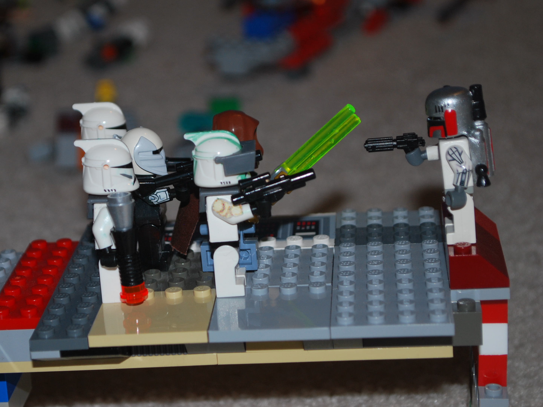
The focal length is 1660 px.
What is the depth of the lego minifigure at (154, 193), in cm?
48.8
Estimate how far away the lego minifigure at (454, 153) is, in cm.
46.1
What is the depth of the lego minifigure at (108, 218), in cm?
46.4
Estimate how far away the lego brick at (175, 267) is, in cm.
48.4
